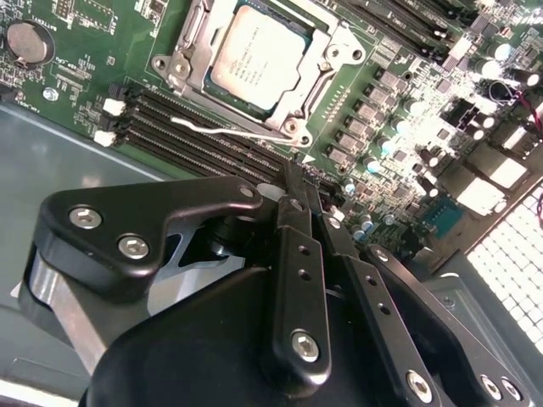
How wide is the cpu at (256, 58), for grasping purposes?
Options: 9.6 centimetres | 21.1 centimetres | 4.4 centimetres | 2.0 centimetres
4.4 centimetres
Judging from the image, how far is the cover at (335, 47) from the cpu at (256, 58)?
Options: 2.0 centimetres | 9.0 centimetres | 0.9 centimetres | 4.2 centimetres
4.2 centimetres
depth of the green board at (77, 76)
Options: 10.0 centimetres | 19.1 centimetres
19.1 centimetres
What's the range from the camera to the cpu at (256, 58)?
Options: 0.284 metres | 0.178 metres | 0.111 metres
0.178 metres
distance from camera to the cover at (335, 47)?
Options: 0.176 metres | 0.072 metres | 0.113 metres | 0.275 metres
0.176 metres
